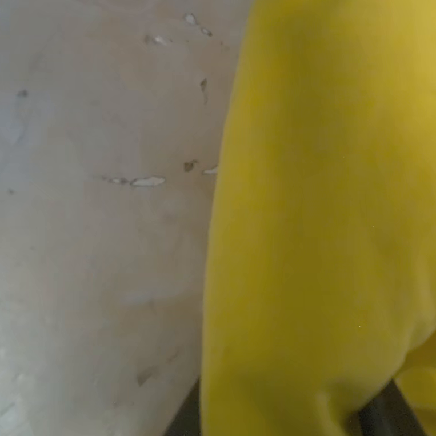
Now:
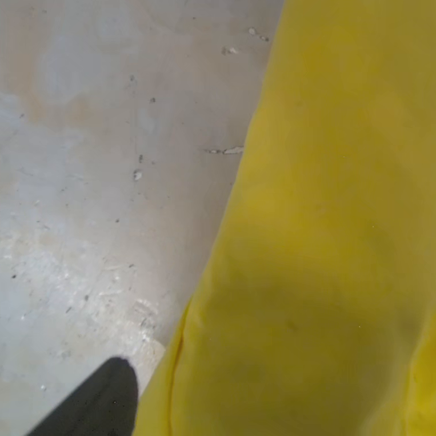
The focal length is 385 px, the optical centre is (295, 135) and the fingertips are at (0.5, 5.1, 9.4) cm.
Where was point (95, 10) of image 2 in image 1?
out of view
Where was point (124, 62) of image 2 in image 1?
out of view
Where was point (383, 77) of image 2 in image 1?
[434, 89]
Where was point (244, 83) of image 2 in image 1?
[173, 87]
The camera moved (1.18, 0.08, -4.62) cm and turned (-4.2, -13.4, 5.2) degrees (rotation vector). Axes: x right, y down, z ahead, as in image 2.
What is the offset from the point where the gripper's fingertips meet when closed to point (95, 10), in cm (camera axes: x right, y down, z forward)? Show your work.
In image 1: out of view, so can't triangulate
Depth by eye ≈ 16.5 cm
Right of the camera ≈ -8.6 cm
Down from the camera ≈ -5.0 cm
Offset = (right, down, depth) - fingertips = (-8.6, -5.0, 16.5) - (0.5, 5.1, 9.4) = (-9.1, -10.1, 7.1) cm
Between the fingers? no
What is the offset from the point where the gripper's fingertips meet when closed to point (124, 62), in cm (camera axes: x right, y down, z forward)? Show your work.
In image 1: out of view, so can't triangulate
Depth by eye ≈ 16.7 cm
Right of the camera ≈ -7.4 cm
Down from the camera ≈ -3.0 cm
Offset = (right, down, depth) - fingertips = (-7.4, -3.0, 16.7) - (0.5, 5.1, 9.4) = (-7.9, -8.1, 7.3) cm
Between the fingers? no
